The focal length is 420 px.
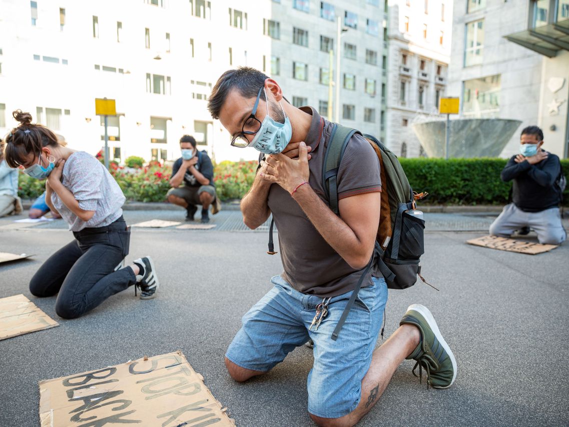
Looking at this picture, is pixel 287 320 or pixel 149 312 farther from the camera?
pixel 149 312

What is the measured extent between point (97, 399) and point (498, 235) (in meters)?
6.72

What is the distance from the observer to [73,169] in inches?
146

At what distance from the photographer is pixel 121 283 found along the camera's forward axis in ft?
12.5

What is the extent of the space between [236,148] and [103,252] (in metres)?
34.6

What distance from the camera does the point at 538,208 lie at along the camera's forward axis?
667 cm

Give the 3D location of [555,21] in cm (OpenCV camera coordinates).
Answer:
(1082, -766, 1706)

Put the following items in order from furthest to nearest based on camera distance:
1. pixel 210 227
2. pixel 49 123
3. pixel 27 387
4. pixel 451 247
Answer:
pixel 49 123 > pixel 210 227 > pixel 451 247 > pixel 27 387

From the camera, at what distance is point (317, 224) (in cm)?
213

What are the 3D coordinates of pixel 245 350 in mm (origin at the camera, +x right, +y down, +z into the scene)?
(-233, 815, 2527)

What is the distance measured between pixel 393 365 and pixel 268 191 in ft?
3.99

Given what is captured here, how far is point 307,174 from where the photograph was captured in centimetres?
216

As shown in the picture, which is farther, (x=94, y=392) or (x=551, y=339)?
(x=551, y=339)

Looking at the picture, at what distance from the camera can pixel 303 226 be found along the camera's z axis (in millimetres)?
2378

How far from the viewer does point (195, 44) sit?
34.8m

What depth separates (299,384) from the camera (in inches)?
102

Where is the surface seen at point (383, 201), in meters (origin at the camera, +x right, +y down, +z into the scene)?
(0.55, -0.06, 2.36)

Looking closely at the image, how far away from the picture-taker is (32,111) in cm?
2892

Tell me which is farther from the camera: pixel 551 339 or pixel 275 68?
pixel 275 68

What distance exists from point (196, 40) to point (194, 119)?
6.48m

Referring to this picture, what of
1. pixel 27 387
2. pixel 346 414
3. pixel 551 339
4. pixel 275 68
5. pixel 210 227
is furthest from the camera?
pixel 275 68

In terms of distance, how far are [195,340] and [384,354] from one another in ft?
4.75

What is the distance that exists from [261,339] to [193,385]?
0.47 metres
